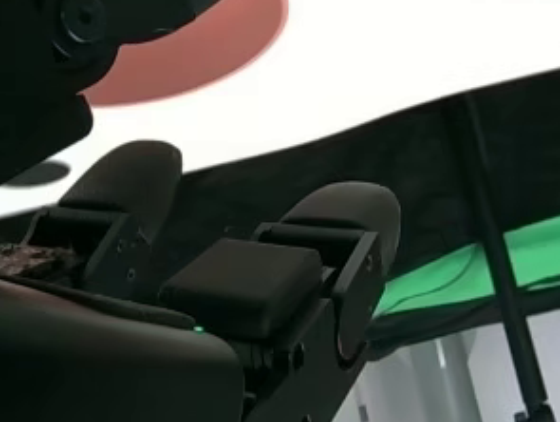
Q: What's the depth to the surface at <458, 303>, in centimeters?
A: Around 105.9 centimeters.
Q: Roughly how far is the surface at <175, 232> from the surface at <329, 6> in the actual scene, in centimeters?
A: Around 51.6 centimeters.
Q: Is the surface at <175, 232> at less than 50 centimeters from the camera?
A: No.
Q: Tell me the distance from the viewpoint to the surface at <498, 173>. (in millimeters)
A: Around 846 millimeters.
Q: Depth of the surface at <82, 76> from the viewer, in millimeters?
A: Around 108 millimeters.
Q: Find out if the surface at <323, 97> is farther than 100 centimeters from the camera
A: No.
